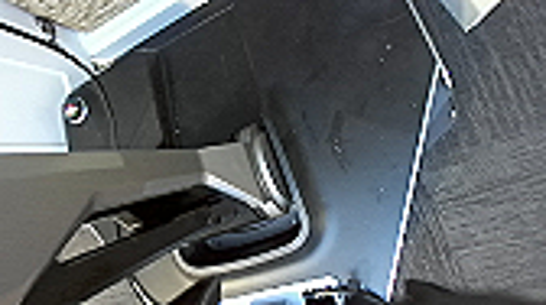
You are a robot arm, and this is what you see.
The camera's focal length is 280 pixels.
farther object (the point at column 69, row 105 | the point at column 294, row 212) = The point at column 69, row 105
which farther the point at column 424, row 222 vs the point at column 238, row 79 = The point at column 424, row 222
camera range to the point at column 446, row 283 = 611 mm
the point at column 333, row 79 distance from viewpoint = 400 mm
